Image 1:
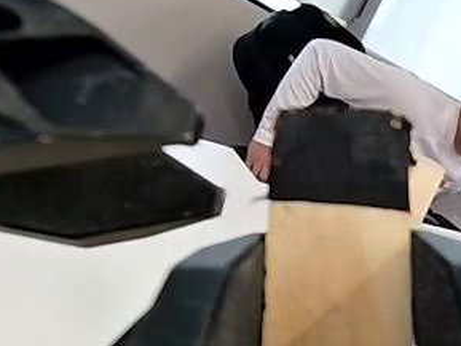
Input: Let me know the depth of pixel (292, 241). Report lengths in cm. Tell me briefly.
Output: Depth: 9.3cm.
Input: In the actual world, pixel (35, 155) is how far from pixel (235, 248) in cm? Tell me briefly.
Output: 3.5cm
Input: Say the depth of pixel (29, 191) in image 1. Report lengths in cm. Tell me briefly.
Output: Depth: 10.6cm.
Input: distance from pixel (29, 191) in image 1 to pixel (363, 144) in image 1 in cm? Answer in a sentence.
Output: I'd say 6.7cm.
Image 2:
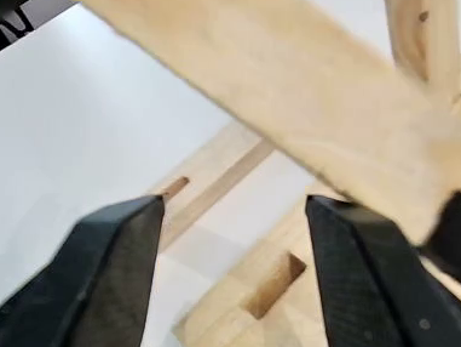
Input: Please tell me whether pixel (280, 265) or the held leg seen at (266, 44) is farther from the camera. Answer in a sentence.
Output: It would be pixel (280, 265).
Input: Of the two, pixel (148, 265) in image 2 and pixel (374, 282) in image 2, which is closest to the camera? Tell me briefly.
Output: Closer: pixel (374, 282) in image 2
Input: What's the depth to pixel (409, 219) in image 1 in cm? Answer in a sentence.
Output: It's 9.2cm away.
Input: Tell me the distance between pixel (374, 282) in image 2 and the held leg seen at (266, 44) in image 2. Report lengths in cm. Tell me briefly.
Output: roughly 5.1cm
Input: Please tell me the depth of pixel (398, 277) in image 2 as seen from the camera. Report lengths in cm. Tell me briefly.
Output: Roughly 6.3cm.
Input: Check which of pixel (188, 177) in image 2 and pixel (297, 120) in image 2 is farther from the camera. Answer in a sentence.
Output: Pixel (188, 177) in image 2 is farther.
